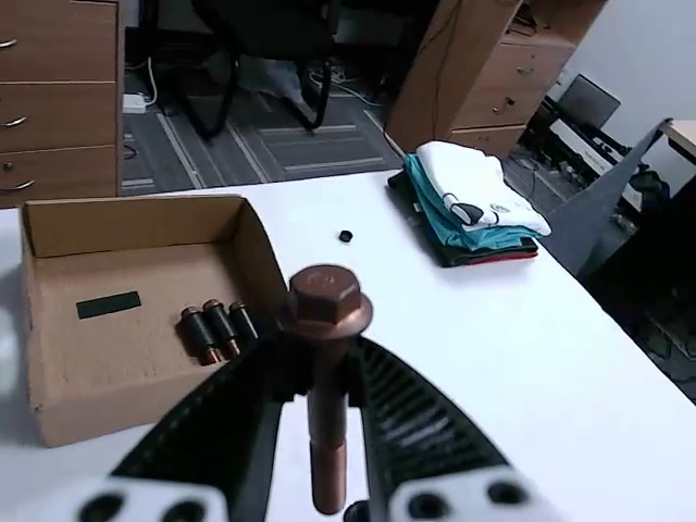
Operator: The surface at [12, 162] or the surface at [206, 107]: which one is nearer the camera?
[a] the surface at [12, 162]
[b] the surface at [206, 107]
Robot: a
